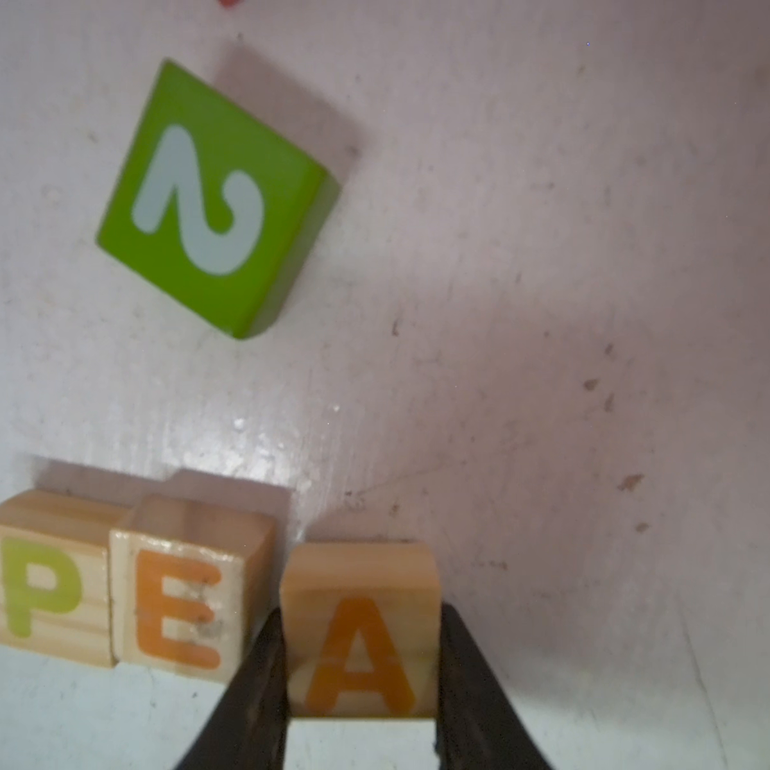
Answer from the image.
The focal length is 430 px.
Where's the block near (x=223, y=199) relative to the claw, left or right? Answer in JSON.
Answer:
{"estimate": "left"}
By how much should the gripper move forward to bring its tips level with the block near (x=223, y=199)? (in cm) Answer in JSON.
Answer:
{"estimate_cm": 1.4}
